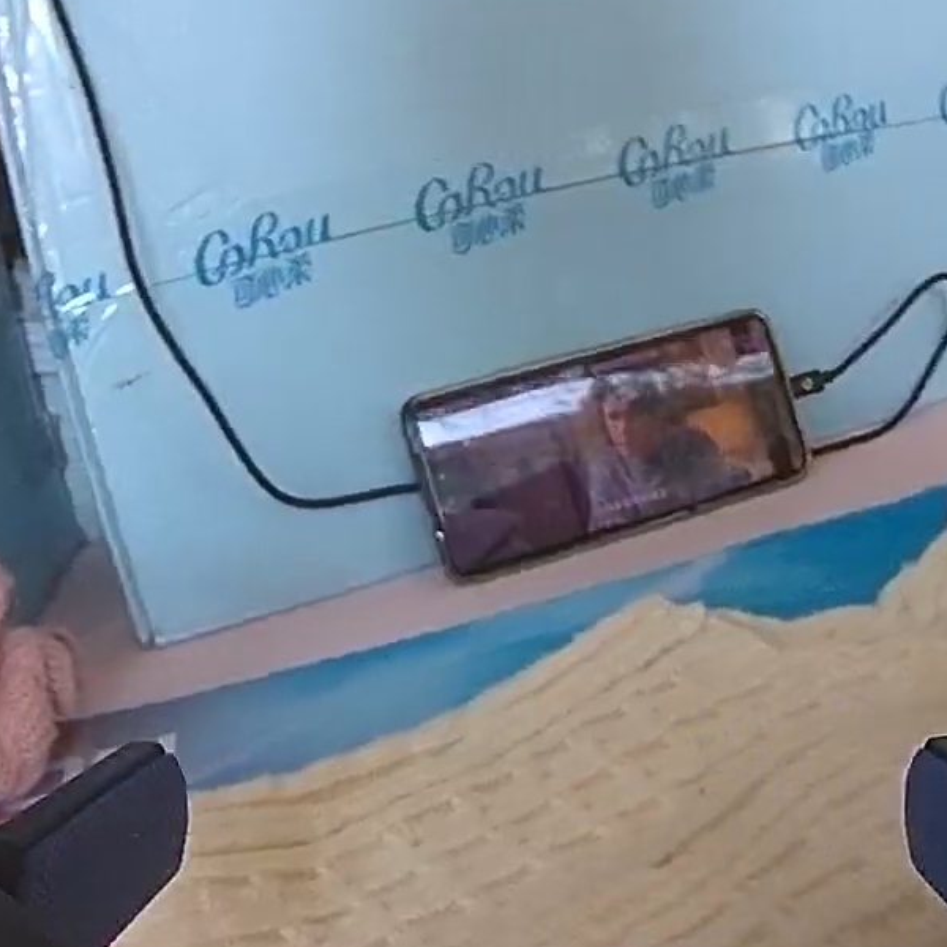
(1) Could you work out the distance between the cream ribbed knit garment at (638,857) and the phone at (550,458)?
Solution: 243 mm
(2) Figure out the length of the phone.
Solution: 163 mm
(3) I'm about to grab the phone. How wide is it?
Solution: 74 mm
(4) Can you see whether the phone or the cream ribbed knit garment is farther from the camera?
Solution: the phone
